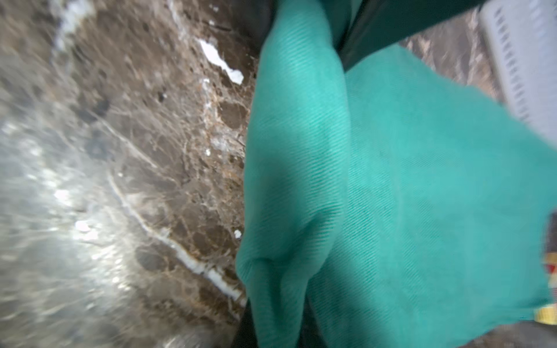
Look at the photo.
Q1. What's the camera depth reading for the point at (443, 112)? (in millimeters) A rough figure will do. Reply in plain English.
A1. The depth of the point at (443, 112) is 166 mm.

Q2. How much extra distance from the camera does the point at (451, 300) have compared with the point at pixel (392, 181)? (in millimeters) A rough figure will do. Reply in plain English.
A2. The depth of the point at (451, 300) minus the depth of the point at pixel (392, 181) comes out to 20 mm.

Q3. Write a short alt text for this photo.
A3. Teal cloth lying on a brown marbled surface.

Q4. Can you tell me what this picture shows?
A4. A close-up view shows a piece of teal fabric bunched and draped over a shiny brown marble-patterned surface, with part of a pale perforated object in the top right corner.

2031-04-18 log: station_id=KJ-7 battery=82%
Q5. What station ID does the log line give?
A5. KJ-7

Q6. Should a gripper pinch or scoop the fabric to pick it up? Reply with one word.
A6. Pinch

